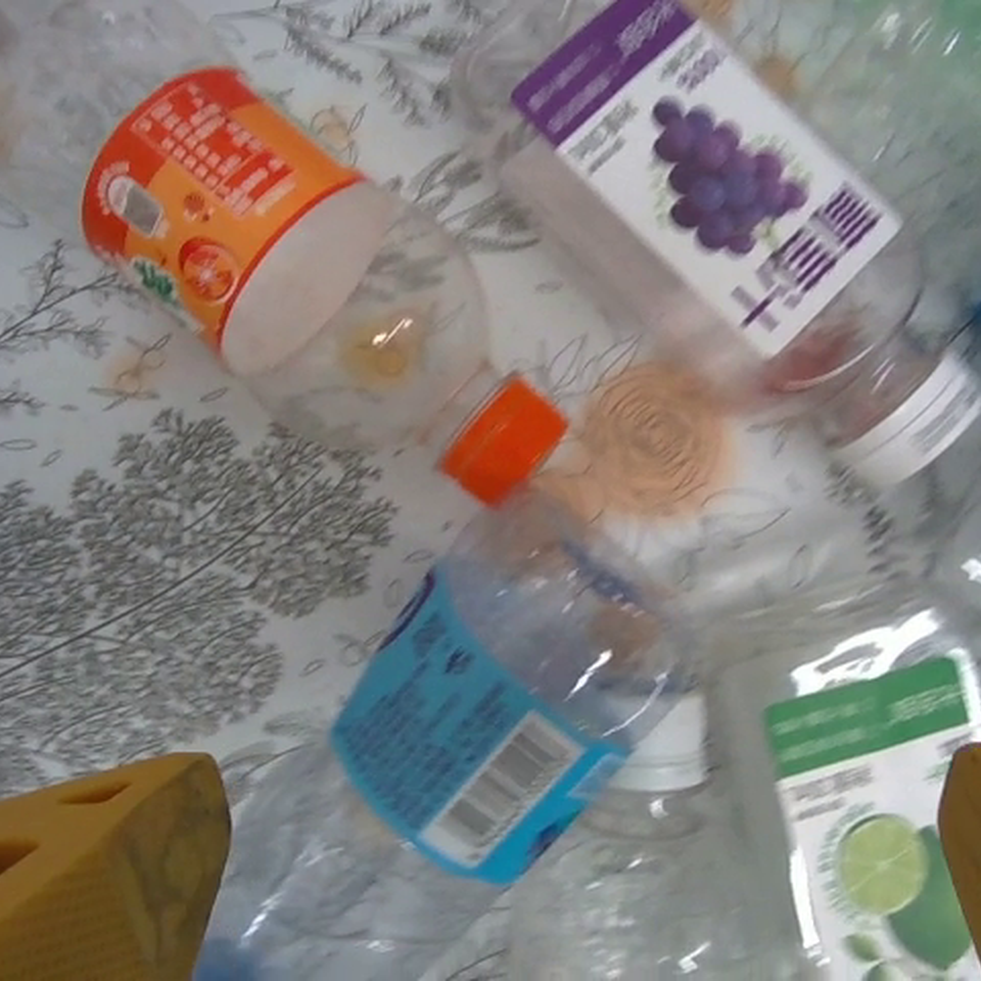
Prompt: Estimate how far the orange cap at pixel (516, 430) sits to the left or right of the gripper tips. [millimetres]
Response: left by 15 mm

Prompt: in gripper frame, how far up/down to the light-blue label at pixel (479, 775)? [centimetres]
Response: down by 4.1 cm

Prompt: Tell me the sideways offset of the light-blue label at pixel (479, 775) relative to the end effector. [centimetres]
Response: left by 1.9 cm

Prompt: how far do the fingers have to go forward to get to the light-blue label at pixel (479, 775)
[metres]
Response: 0.044 m

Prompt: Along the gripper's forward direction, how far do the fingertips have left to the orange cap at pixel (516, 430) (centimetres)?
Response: 10.7 cm

